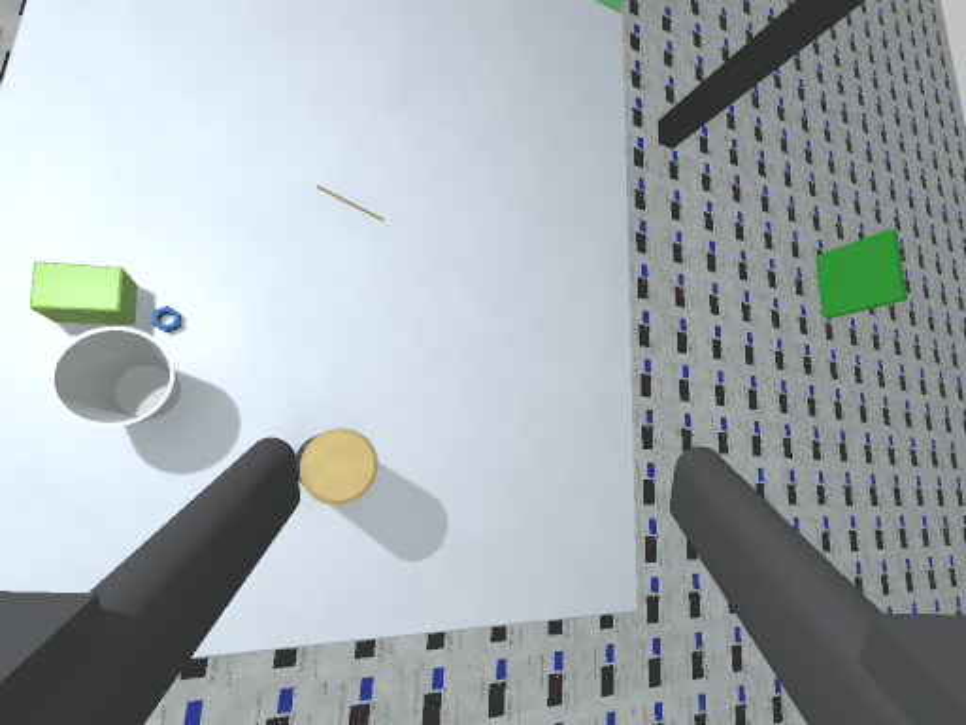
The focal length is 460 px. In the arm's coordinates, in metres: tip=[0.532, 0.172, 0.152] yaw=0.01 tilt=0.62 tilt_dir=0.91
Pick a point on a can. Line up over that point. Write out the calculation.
Can: at (336, 467)
Going straight down, the gripper lands at: (357, 462)
Offset right in the picture ≈ -0.013 m
Offset up in the picture ≈ -0.004 m
Picture right, in the arm's axes = (cos(yaw), sin(yaw)) = (cos(0.01), sin(0.01)) = (1.000, 0.010)
Picture up, in the arm's axes = (-sin(yaw), cos(yaw)) = (-0.010, 1.000)
Move = offset right × picture right + offset up × picture up = -0.013 × (1.000, 0.010) + (-0.004) × (-0.010, 1.000) = (-0.013, -0.004) m
Target = tip + move = (0.532, 0.172) + (-0.013, -0.004) = (0.519, 0.168) m
Length of the move = √((-0.013)² + (-0.004)²) = 0.014 m
Already lined up (within 0.02 m)? 0.014 < 0.02, so yes
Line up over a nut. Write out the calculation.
Nut: at (165, 312)
Going straight down, the gripper lands at: (357, 462)
Offset right in the picture ≈ -0.155 m
Offset up in the picture ≈ 0.124 m
Picture right, in the arm's axes = (cos(yaw), sin(yaw)) = (cos(0.01), sin(0.01)) = (1.000, 0.010)
Picture up, in the arm's axes = (-sin(yaw), cos(yaw)) = (-0.010, 1.000)
Move = offset right × picture right + offset up × picture up = -0.155 × (1.000, 0.010) + 0.124 × (-0.010, 1.000) = (-0.156, 0.122) m
Target = tip + move = (0.532, 0.172) + (-0.156, 0.122) = (0.376, 0.294) m
Length of the move = √((-0.156)² + 0.122²) = 0.198 m
Already lined up (within 0.02 m)? 0.198 ≥ 0.02, so no
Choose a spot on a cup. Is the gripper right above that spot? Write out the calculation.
Cup: at (114, 378)
Going straight down, the gripper lands at: (357, 462)
Offset right in the picture ≈ -0.180 m
Offset up in the picture ≈ 0.062 m
Picture right, in the arm's axes = (cos(yaw), sin(yaw)) = (cos(0.01), sin(0.01)) = (1.000, 0.010)
Picture up, in the arm's axes = (-sin(yaw), cos(yaw)) = (-0.010, 1.000)
Move = offset right × picture right + offset up × picture up = -0.180 × (1.000, 0.010) + 0.062 × (-0.010, 1.000) = (-0.181, 0.060) m
Target = tip + move = (0.532, 0.172) + (-0.181, 0.060) = (0.351, 0.232) m
Length of the move = √((-0.181)² + 0.060²) = 0.191 m
Lined up (within 0.02 m)? 0.191 ≥ 0.02, so no
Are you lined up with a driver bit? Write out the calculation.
Driver bit: at (351, 202)
Going straight down, the gripper lands at: (357, 462)
Offset right in the picture ≈ -0.005 m
Offset up in the picture ≈ 0.268 m
Picture right, in the arm's axes = (cos(yaw), sin(yaw)) = (cos(0.01), sin(0.01)) = (1.000, 0.010)
Picture up, in the arm's axes = (-sin(yaw), cos(yaw)) = (-0.010, 1.000)
Move = offset right × picture right + offset up × picture up = -0.005 × (1.000, 0.010) + 0.268 × (-0.010, 1.000) = (-0.008, 0.268) m
Target = tip + move = (0.532, 0.172) + (-0.008, 0.268) = (0.524, 0.440) m
Length of the move = √((-0.008)² + 0.268²) = 0.268 m
Lined up (within 0.02 m)? 0.268 ≥ 0.02, so no
